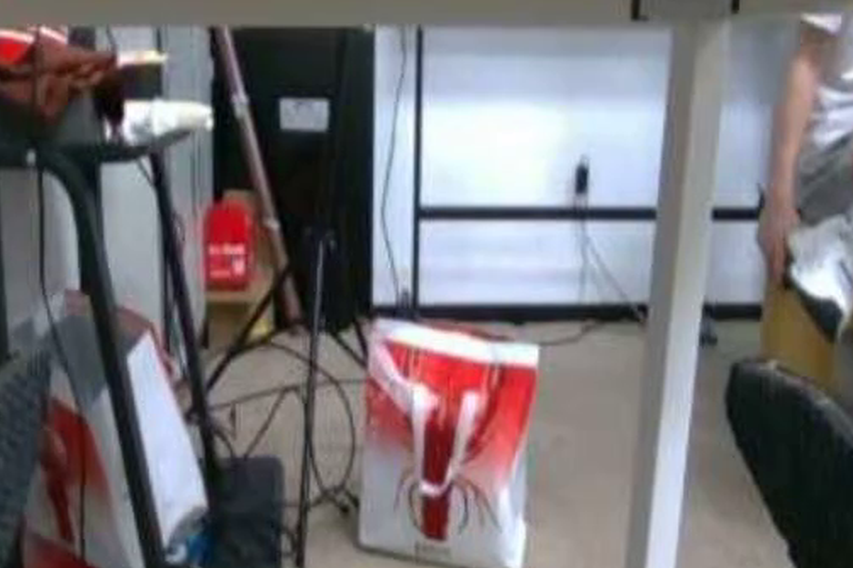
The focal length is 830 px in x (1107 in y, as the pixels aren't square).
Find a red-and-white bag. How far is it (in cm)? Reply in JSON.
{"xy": [450, 392], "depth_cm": 143.1}
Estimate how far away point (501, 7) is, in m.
0.689
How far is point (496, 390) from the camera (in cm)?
141.0
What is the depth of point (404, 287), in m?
2.999
